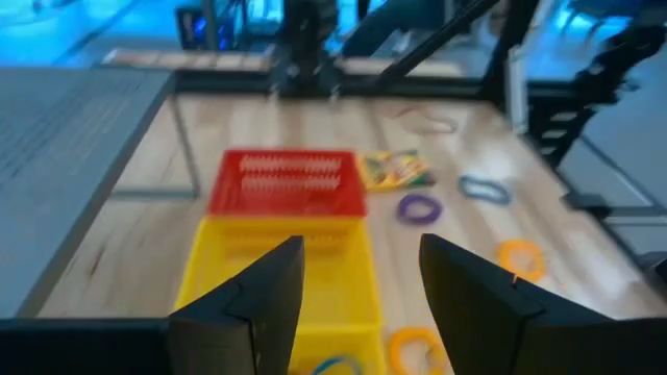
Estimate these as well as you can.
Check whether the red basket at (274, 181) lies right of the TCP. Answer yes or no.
no
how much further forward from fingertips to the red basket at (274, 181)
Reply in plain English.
Along the gripper's pointing direction, the red basket at (274, 181) lies ahead of the fingertips by 11.8 in.
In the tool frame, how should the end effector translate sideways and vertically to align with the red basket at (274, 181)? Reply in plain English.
In gripper coordinates, pointing the fingers straight at the red basket at (274, 181) calls for a shift of 3.4 in to the left and 3.0 in down.
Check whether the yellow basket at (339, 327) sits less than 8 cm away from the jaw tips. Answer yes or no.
no
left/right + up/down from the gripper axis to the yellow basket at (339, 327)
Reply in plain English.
To line the gripper up with the yellow basket at (339, 327) in its own frame, it should move 0.3 in to the left and 4.7 in down.
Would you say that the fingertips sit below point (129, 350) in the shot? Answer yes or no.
No.
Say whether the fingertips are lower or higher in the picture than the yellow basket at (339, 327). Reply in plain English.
The fingertips are higher in the picture.
